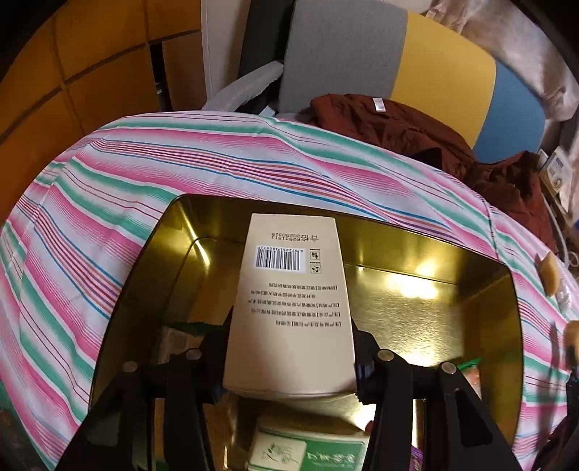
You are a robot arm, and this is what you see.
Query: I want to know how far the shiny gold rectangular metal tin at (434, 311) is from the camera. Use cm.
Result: About 15 centimeters from the camera.
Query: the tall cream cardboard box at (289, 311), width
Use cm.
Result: I'd estimate 5 centimeters.
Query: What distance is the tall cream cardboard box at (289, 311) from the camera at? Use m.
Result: I'd estimate 0.09 meters.
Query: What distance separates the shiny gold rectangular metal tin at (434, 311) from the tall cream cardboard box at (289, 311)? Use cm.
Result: Just about 14 centimeters.
